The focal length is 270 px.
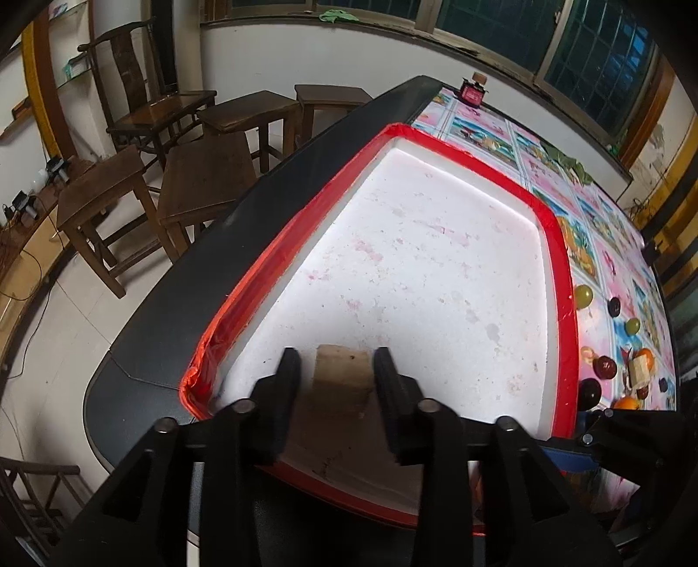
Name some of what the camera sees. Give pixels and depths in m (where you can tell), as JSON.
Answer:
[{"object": "pink fruit-print cloth", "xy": [611, 262]}, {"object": "chair", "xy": [144, 100], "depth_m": 0.867}, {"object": "tan wooden block", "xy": [343, 377], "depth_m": 0.101}, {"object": "small red box", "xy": [471, 93], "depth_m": 0.437}, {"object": "orange", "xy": [628, 402]}]

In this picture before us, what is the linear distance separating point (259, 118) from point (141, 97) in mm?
770

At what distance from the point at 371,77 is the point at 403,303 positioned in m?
1.444

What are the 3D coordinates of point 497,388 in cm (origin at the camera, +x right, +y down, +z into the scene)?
(10.0, 6.4, 13.6)

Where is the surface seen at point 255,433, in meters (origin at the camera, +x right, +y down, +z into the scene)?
(-0.024, 0.043, 0.068)

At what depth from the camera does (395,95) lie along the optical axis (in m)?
0.385

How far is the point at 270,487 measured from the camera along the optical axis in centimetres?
9.6

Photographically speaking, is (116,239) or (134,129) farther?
(116,239)

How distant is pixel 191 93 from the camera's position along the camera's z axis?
973 mm

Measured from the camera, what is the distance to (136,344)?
12.0cm

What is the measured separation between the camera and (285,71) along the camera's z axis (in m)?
1.180

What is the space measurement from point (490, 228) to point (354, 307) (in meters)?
0.159

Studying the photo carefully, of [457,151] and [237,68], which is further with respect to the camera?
[237,68]

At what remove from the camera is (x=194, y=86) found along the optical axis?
119.1 cm

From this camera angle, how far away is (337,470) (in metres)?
0.105

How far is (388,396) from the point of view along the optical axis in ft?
0.281

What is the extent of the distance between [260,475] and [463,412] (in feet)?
0.364

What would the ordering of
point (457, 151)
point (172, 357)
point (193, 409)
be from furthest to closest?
point (457, 151)
point (172, 357)
point (193, 409)
